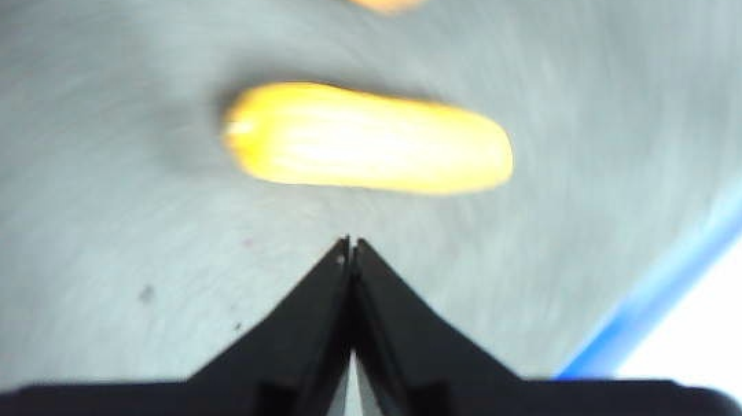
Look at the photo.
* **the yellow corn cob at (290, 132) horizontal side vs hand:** left
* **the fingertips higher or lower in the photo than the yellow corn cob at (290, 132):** lower
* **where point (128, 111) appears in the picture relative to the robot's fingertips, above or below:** above
